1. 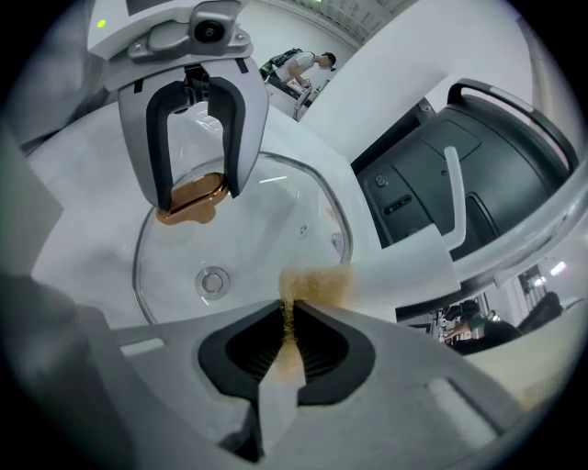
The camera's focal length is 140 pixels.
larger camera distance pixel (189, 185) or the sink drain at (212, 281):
the sink drain at (212, 281)
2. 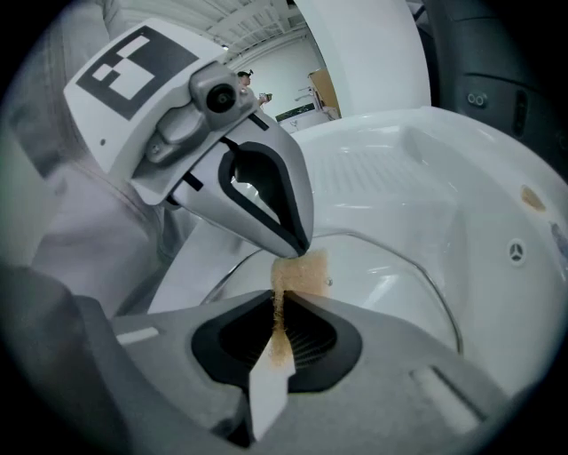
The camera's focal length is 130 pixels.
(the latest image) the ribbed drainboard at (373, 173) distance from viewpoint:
175 mm
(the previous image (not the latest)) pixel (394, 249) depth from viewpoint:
108 mm
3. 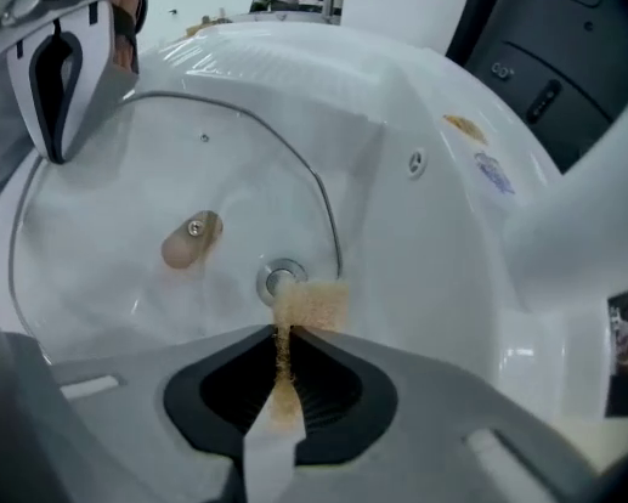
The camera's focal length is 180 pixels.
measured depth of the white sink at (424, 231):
116 mm
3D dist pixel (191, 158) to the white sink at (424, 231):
269 mm
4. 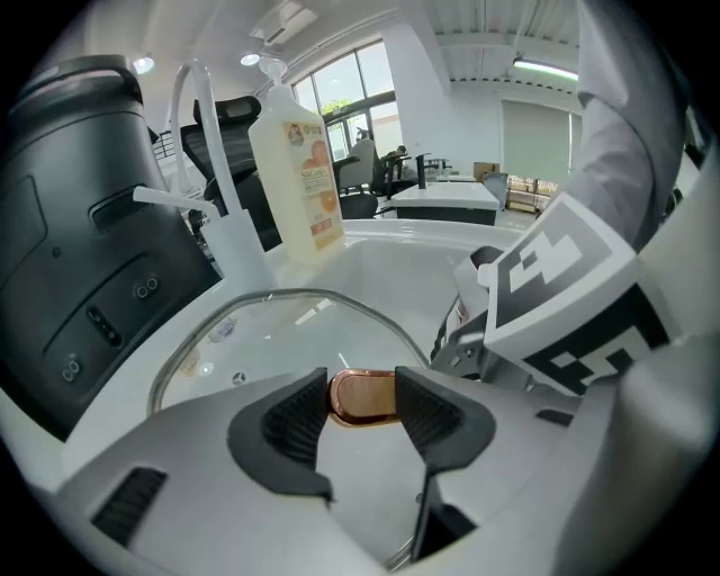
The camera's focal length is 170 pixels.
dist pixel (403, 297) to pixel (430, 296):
49 mm
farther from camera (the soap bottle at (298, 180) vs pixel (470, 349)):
the soap bottle at (298, 180)
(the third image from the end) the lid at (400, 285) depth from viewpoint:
145 mm
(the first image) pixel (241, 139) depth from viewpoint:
91 mm
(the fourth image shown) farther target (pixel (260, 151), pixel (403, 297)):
pixel (403, 297)
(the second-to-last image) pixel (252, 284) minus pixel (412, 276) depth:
85 mm
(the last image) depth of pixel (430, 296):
280 mm
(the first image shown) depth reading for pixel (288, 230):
256 mm
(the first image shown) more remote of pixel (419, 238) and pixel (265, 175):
pixel (265, 175)
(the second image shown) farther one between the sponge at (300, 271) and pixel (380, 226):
pixel (380, 226)
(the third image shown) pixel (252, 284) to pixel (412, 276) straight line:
162 mm
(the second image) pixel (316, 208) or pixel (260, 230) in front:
pixel (260, 230)
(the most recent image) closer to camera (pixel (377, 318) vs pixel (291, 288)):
pixel (291, 288)
